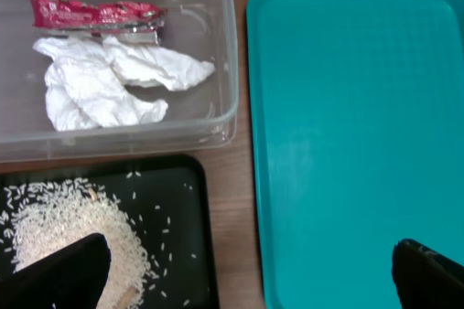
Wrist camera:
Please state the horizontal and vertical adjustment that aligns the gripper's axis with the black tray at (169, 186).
8.9 centimetres left, 11.1 centimetres down
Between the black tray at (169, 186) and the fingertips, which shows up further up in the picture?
the black tray at (169, 186)
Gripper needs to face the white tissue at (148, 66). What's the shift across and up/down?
10.4 centimetres left, 1.2 centimetres up
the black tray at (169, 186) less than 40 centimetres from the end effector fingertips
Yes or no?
yes
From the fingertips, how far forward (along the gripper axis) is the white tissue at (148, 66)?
23.3 centimetres
